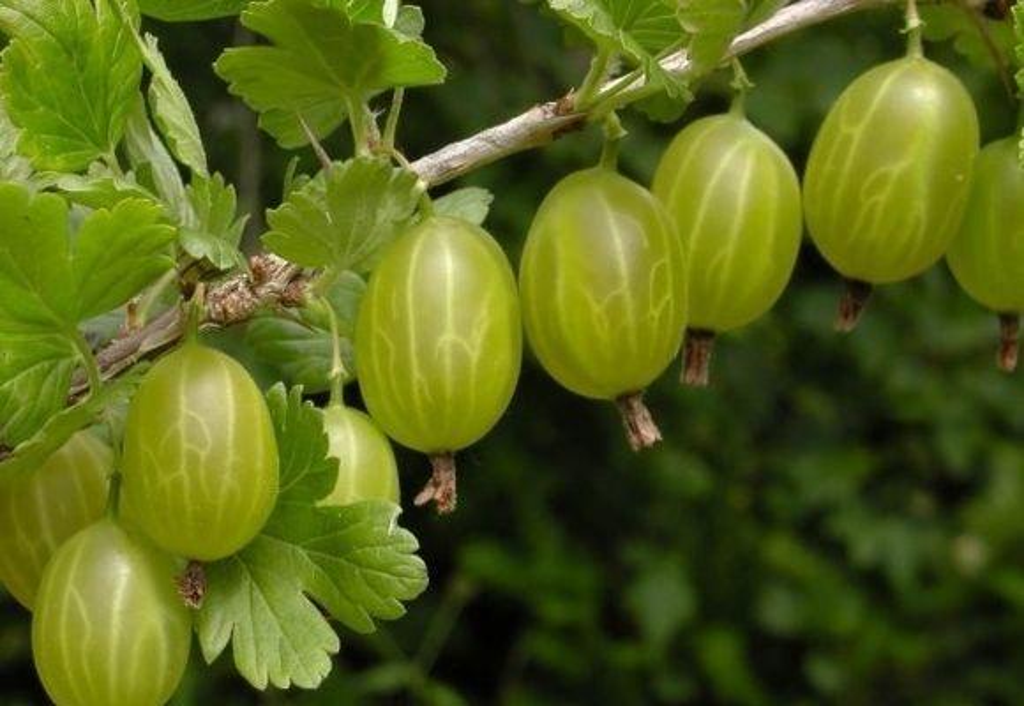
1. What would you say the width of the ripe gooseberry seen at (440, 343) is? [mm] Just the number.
15
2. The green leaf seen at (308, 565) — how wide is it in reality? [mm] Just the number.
26
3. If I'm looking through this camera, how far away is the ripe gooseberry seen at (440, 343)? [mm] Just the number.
239
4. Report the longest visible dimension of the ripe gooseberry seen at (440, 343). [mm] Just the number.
26
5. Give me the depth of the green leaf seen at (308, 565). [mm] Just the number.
249
